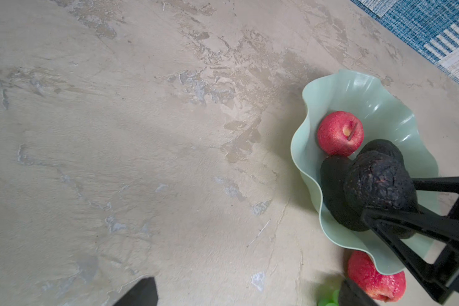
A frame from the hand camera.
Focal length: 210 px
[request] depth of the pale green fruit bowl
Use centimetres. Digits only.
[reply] 28.1
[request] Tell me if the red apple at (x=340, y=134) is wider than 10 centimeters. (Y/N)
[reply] N.
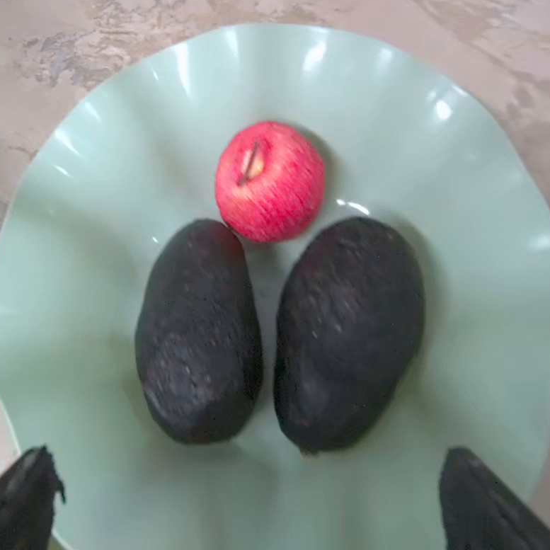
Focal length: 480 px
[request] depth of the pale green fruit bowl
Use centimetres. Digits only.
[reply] 16.9
